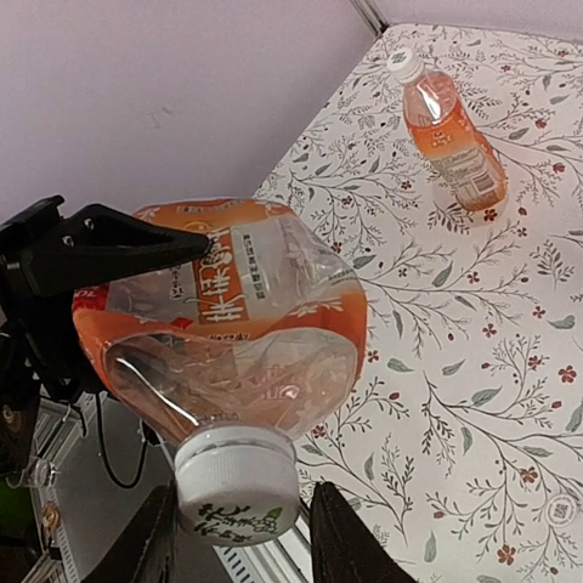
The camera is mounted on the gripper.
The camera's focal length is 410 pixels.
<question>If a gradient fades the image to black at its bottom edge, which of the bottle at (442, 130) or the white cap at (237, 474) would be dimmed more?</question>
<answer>the white cap</answer>
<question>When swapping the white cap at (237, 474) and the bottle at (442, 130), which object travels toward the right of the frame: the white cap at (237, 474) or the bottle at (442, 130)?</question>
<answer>the white cap</answer>
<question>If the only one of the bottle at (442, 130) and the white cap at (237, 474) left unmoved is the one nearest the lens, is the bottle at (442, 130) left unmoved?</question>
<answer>no</answer>
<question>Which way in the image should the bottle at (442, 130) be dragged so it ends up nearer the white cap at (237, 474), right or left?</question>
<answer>left</answer>
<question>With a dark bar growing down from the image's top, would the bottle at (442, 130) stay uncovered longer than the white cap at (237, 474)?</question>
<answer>no</answer>
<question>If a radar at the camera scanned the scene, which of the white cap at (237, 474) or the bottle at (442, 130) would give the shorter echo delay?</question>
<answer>the white cap</answer>
